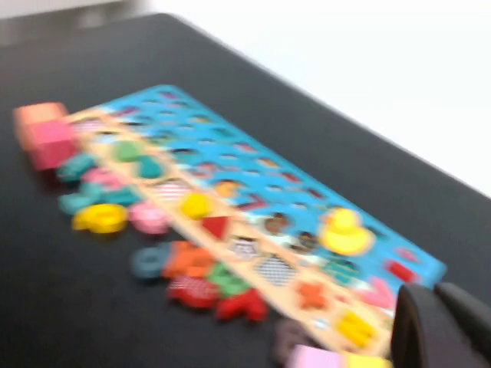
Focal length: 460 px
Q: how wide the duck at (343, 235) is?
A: Roughly 5.5 centimetres.
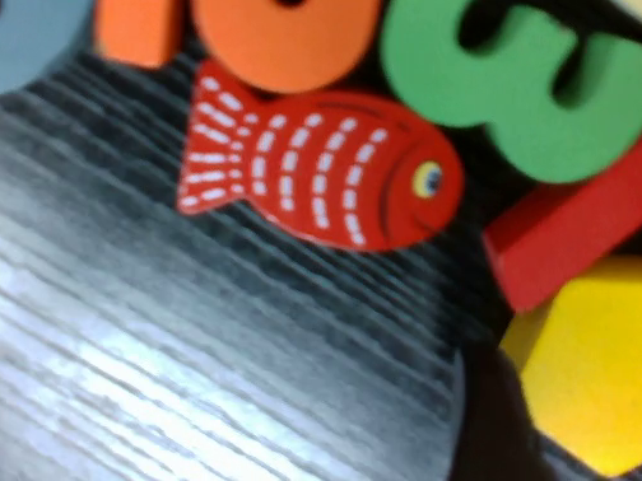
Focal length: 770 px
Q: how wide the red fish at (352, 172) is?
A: Roughly 2.2 centimetres.
